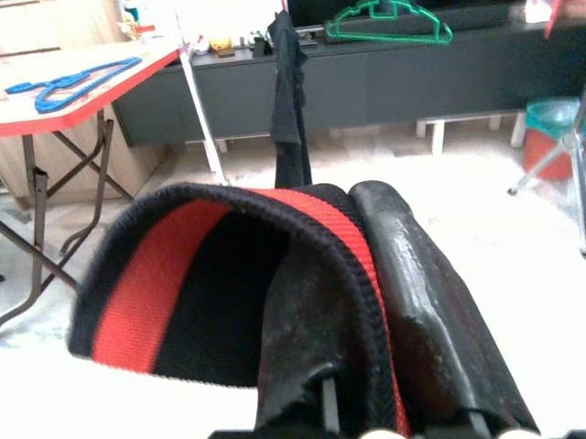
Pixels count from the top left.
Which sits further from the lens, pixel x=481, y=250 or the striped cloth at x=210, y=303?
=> pixel x=481, y=250
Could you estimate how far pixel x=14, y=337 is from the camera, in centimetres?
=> 111.0
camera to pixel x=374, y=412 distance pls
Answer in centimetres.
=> 7.0
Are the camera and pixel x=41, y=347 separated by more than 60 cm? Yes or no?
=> Yes
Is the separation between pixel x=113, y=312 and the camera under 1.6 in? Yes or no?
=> No
